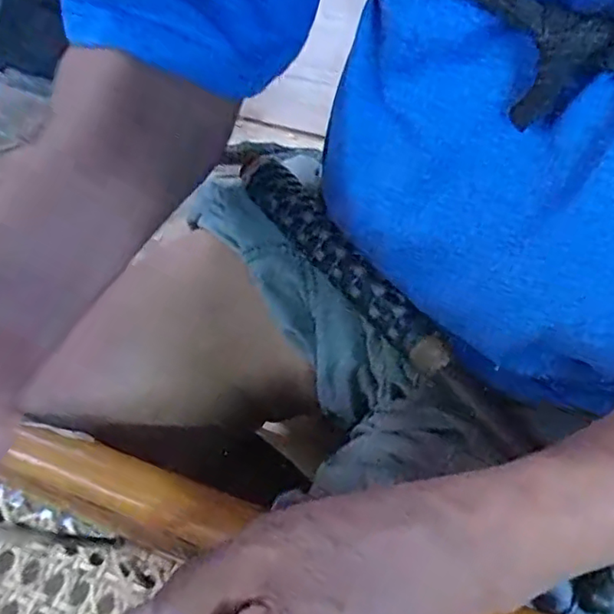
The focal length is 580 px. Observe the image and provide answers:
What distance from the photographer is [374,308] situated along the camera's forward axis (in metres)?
0.313

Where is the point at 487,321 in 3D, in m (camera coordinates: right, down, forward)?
(0.082, 0.007, 0.264)

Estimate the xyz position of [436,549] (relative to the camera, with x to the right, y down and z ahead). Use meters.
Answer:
(0.042, 0.078, 0.187)

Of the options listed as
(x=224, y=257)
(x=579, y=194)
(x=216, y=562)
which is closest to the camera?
(x=216, y=562)

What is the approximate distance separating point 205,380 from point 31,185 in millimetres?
161

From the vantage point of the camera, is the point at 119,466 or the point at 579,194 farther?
the point at 119,466

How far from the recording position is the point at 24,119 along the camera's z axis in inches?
29.53

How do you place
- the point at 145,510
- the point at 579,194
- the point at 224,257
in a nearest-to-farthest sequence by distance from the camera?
the point at 579,194 → the point at 145,510 → the point at 224,257

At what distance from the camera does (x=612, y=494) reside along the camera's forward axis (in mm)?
192

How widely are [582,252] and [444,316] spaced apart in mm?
70

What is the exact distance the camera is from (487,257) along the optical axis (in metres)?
0.256

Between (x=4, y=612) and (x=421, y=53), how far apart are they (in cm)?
28.8

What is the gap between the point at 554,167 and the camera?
0.746 ft

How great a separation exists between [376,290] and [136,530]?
166mm

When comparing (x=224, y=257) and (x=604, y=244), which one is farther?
(x=224, y=257)

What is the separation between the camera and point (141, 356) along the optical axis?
0.322 meters

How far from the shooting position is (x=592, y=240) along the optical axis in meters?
0.227

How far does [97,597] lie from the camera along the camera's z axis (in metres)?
0.239

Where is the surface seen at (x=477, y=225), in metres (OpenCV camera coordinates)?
(0.075, -0.036, 0.255)

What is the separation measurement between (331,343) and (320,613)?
195 millimetres

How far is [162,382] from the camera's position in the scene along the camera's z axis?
326 millimetres

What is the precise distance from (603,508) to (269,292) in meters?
0.210

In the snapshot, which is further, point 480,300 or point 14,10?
point 14,10
